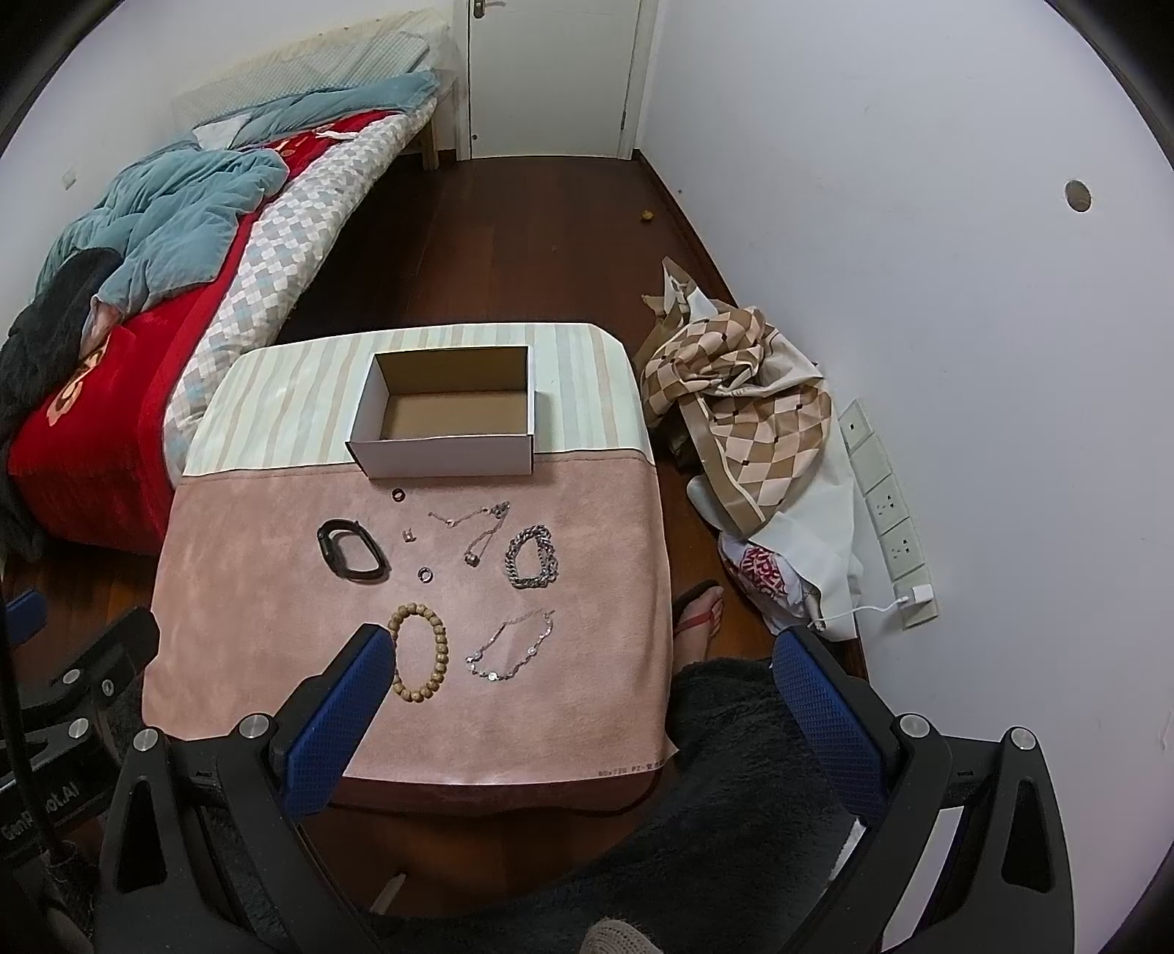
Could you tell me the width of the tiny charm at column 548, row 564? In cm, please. 5.0 centimetres.
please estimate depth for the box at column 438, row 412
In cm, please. 49.6 centimetres.
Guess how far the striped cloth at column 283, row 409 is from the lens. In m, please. 0.484 metres.
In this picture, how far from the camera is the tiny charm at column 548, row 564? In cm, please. 42.4 centimetres.
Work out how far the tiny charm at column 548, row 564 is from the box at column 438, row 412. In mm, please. 222 millimetres.
